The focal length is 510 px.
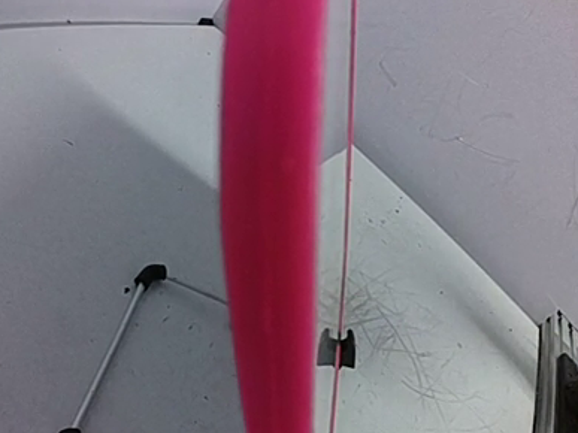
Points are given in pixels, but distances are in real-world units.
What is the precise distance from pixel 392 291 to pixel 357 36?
0.413 meters

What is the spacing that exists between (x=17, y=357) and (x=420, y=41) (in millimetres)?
659

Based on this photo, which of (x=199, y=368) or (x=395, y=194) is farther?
(x=395, y=194)

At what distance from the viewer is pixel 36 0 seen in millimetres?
508

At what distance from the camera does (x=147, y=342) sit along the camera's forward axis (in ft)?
1.002

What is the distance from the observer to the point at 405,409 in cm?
39.8

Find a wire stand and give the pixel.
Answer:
[109, 356]

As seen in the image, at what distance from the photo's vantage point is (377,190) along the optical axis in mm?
687

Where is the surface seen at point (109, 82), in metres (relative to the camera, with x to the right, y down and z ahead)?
(-0.187, -0.142, 0.499)

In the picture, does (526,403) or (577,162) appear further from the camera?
(577,162)

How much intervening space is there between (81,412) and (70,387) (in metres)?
0.016

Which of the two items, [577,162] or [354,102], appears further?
[354,102]

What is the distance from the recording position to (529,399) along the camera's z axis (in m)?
0.531

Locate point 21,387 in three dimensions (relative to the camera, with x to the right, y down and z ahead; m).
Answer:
(-0.143, 0.088, 0.234)

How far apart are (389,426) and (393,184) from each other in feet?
1.414

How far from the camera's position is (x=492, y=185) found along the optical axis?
27.72 inches

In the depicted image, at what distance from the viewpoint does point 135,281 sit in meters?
0.335

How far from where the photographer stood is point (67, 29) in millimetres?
535
